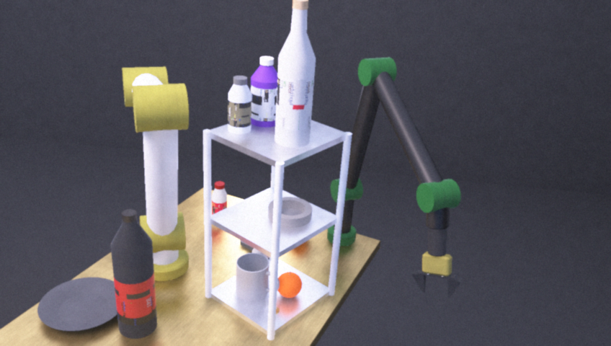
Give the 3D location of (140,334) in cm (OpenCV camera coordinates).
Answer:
(-38.1, 37.3, 132.9)

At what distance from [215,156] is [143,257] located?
3.176m

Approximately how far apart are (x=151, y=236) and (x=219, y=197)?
12.35 inches

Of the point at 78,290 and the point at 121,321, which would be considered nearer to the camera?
the point at 121,321

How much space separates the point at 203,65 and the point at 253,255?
2830 millimetres

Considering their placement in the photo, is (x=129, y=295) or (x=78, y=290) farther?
(x=78, y=290)

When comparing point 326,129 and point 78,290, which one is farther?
point 78,290

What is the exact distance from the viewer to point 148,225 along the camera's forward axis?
4.858 feet

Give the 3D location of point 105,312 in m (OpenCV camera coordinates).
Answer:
(-0.484, 0.338, 1.397)

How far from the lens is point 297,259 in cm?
165.4

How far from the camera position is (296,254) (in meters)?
1.676

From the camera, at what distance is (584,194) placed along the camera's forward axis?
4.239 meters

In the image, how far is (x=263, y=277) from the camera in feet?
4.716

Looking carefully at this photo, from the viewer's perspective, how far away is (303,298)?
4.849 ft

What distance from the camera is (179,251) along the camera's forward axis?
159.0 centimetres

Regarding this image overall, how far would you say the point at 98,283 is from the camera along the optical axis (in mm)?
1475

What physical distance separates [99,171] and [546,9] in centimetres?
320.1
